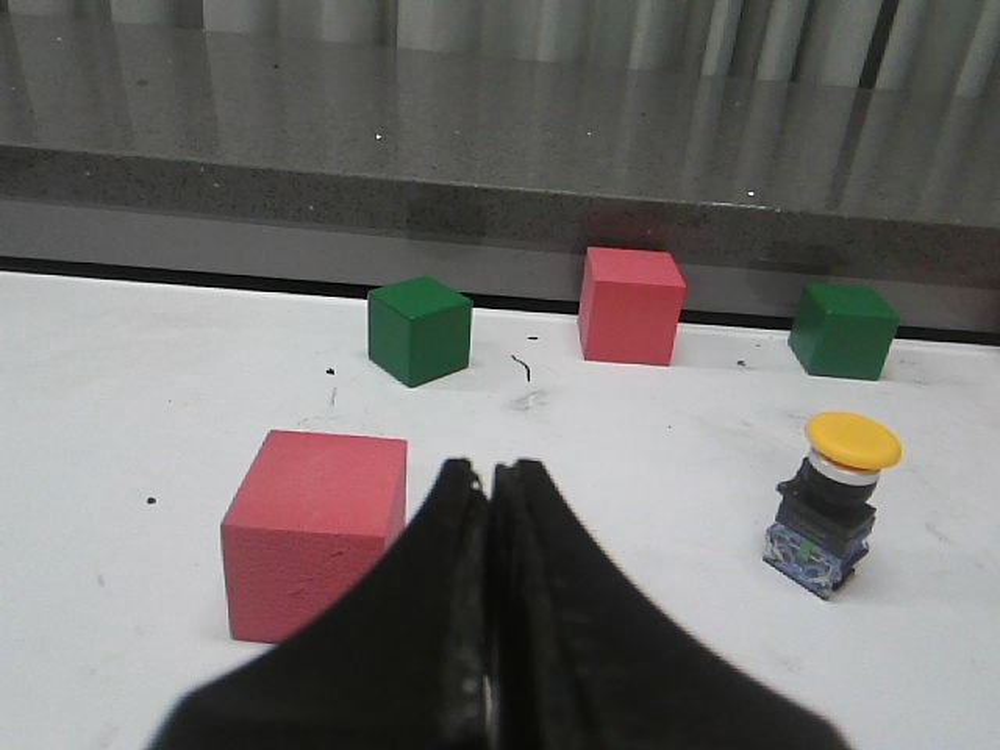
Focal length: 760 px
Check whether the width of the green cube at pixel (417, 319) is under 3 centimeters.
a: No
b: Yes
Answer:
a
